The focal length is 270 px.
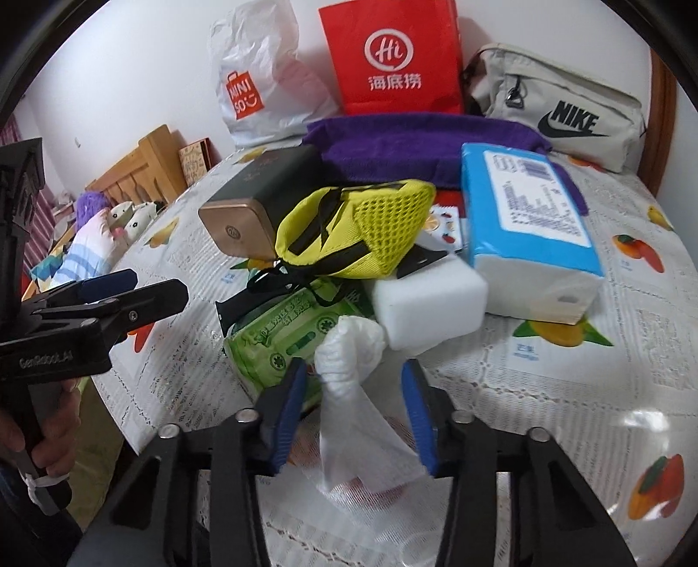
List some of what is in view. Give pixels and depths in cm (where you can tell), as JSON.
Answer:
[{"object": "wooden headboard", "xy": [131, 175]}, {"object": "yellow mesh pouch", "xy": [358, 227]}, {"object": "green wipes pack", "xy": [279, 336], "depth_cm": 13.3}, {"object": "blue tissue pack", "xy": [528, 218], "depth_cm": 13.3}, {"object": "white foam block", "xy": [432, 301], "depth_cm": 11.9}, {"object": "crumpled white tissue", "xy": [349, 349], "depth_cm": 11.5}]

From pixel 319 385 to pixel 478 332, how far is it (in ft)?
0.34

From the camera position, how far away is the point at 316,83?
15.78 inches

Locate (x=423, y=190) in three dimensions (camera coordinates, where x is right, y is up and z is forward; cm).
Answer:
(3.5, 5.3, 12.4)

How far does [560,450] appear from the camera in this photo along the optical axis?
52 millimetres

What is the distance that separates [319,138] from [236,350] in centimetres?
36.9

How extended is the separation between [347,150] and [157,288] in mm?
343

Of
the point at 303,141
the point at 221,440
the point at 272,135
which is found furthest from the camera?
the point at 272,135

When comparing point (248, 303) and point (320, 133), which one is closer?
point (248, 303)

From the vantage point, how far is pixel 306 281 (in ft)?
0.47

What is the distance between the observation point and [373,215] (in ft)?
0.41

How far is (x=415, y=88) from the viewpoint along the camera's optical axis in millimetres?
356

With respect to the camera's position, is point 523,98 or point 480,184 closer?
point 480,184

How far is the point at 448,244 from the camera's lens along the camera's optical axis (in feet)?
0.70

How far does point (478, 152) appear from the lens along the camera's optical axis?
192mm

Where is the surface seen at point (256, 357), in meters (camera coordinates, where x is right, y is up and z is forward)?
(-0.049, -0.031, 0.127)

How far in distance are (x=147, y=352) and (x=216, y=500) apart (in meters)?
0.22

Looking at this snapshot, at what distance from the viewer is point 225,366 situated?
173mm
